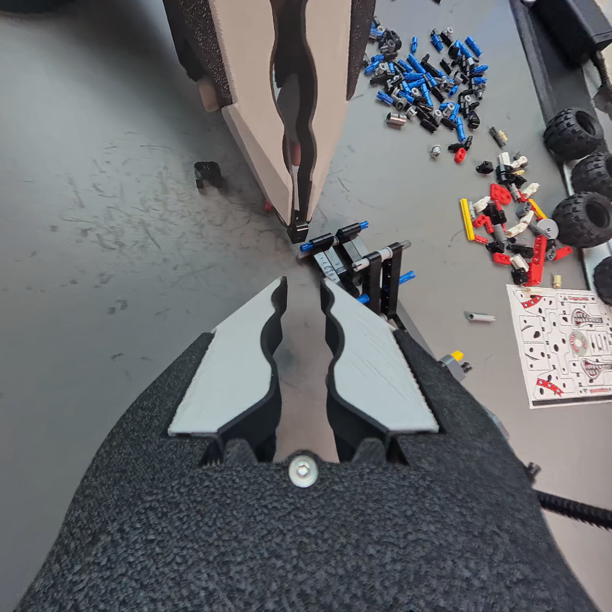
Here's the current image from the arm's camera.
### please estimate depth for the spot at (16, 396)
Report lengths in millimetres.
123

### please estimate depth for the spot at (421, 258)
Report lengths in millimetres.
211

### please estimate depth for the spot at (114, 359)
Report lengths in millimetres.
137

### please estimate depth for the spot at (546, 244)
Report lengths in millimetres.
251

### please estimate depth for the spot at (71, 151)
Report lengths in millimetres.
151

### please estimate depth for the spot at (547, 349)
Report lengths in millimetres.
231

